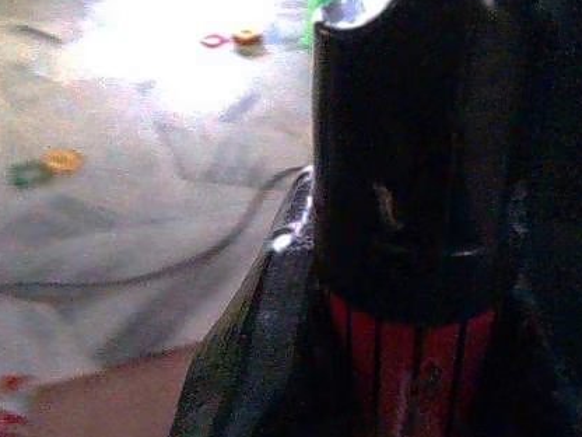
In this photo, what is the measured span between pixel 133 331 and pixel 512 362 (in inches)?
37.74

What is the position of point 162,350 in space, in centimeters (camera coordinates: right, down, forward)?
(-20.0, 20.9, 94.0)

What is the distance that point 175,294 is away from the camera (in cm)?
101.5

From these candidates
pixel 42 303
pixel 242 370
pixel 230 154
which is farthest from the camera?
pixel 230 154

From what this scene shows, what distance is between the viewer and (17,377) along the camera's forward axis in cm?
92.1

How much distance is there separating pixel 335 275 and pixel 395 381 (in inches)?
0.60

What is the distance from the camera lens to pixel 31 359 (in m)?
0.94

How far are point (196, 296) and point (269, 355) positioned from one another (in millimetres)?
969

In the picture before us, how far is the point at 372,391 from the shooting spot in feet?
0.23

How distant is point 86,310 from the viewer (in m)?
1.00

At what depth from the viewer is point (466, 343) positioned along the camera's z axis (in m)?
0.06

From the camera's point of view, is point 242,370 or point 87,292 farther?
point 87,292

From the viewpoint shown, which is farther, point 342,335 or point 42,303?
point 42,303

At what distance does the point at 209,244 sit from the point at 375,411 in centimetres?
103.9

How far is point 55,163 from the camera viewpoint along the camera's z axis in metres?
1.28

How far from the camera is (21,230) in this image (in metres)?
1.14

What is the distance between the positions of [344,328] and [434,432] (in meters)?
0.02

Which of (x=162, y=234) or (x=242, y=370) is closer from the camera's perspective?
(x=242, y=370)

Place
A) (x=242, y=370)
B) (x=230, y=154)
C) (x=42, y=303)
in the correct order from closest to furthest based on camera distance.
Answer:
(x=242, y=370) → (x=42, y=303) → (x=230, y=154)

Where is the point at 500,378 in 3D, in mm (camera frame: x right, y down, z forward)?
(25, 19, 67)

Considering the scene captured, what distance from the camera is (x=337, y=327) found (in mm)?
68

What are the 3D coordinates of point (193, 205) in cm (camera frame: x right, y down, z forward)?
(-19.3, -2.8, 117.8)

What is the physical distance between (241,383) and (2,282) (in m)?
1.11
